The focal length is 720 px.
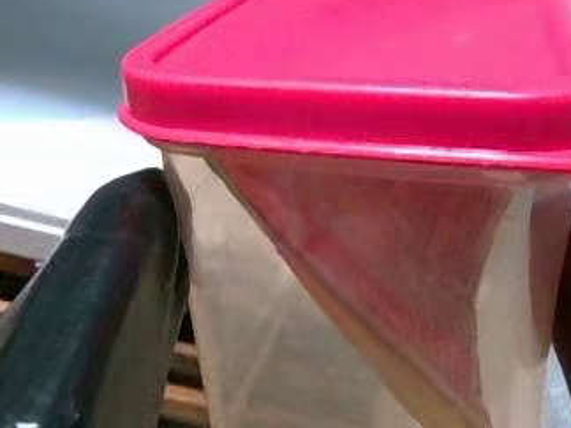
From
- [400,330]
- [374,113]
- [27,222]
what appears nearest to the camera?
[374,113]

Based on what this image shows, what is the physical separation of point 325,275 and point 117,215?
2.8 centimetres

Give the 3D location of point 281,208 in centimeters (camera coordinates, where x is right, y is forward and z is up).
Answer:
(-0.1, 9.1, 0.1)

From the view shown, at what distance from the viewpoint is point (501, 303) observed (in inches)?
3.50

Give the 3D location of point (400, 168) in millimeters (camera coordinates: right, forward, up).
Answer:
(12, 75, 5)

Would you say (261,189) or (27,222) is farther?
(27,222)

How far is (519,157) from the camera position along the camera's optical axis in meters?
0.07

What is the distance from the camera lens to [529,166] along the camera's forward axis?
0.226 ft

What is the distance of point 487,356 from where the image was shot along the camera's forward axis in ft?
0.31

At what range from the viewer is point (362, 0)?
0.12 m

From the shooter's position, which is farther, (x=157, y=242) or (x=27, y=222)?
(x=27, y=222)

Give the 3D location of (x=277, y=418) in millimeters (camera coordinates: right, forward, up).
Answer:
(-1, 119, -33)

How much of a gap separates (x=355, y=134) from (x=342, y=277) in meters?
0.03

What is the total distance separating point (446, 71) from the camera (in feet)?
0.26

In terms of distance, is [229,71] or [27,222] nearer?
[229,71]

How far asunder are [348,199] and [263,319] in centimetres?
2.9

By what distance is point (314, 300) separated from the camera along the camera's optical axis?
0.331 ft

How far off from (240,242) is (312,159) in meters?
0.02

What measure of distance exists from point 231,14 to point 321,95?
5.0 centimetres

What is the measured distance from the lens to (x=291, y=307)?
103 mm

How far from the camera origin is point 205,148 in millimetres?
84

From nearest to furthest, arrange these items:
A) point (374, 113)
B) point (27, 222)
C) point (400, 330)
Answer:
1. point (374, 113)
2. point (400, 330)
3. point (27, 222)

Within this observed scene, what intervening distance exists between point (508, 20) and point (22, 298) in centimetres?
7.5
